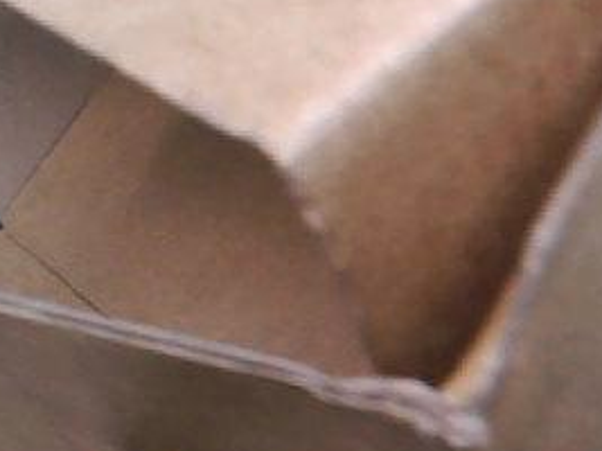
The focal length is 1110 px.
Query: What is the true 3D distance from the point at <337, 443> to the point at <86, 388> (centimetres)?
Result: They're about 3.4 centimetres apart.
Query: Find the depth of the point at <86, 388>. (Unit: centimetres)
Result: Estimated at 11.4 centimetres.
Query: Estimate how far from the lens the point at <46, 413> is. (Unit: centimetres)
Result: It's roughly 13.3 centimetres from the lens.
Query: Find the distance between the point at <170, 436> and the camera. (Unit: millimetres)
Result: It's about 114 millimetres away.
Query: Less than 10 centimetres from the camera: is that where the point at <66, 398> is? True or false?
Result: False
